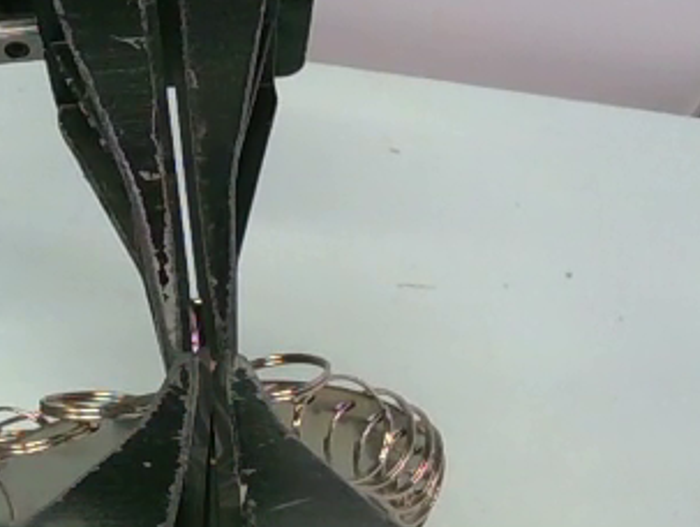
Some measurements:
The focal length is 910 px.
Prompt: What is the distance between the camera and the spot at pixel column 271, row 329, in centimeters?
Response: 54.3 cm or so.

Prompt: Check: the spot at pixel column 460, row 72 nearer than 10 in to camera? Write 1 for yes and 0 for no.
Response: 0

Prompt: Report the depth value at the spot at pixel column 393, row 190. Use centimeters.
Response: Roughly 66.8 cm.

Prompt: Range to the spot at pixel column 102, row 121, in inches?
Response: Looks like 6.3 in.

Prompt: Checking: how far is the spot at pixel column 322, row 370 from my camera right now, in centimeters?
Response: Around 52.9 cm.

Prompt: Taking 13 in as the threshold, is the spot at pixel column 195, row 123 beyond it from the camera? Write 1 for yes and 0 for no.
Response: 0

